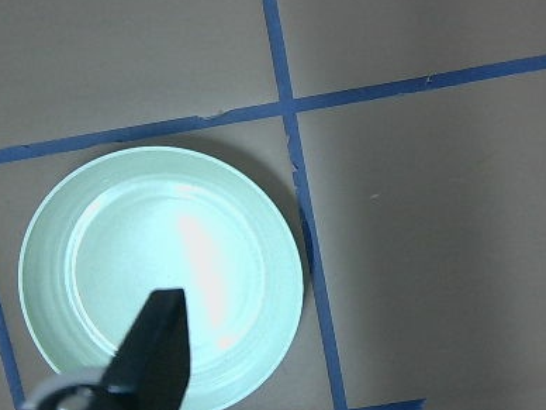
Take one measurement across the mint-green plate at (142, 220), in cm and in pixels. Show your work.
Physical span ≈ 19.7 cm
Opposite edges: (29, 224), (296, 327)
Apparent span = √((296 − 29)² + (327 − 224)²) = 286 px
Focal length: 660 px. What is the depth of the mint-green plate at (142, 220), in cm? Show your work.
Depth = focal length × physical span / apparent span = 660 × 19.7 / 286 = 45.5 cm
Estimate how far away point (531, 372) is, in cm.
49.2
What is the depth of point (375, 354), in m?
0.49
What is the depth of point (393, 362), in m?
0.49
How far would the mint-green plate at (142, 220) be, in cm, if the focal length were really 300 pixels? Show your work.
Depth = focal length × physical span / apparent span = 300 × 19.7 / 286 = 20.7 cm
